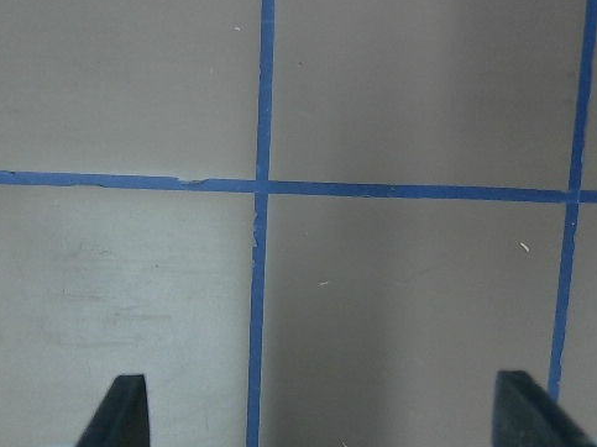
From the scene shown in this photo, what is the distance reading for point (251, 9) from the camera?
443mm

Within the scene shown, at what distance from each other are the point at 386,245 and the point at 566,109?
0.18m

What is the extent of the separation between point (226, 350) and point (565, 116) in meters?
0.32

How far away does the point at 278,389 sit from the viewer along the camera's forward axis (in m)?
0.45

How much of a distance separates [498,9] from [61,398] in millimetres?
458

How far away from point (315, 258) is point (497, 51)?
0.701 feet

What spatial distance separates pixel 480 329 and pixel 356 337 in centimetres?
9.8

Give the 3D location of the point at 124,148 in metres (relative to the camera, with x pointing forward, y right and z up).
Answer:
(0.440, -0.135, 0.058)

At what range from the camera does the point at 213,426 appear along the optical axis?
1.461 ft

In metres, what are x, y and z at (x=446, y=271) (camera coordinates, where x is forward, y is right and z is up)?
(0.454, 0.116, -0.038)

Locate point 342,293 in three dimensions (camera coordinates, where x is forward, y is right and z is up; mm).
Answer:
(450, 35, -55)

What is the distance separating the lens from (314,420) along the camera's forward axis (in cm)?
44.9

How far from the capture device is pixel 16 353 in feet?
1.44

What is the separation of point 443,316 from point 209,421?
20.3 cm

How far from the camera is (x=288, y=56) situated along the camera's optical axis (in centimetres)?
44.5

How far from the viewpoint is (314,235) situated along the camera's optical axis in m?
0.45

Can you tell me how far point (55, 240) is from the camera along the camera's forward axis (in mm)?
438

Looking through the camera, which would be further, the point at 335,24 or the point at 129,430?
the point at 335,24

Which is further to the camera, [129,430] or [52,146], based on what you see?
[52,146]

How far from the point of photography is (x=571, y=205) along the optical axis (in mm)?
459
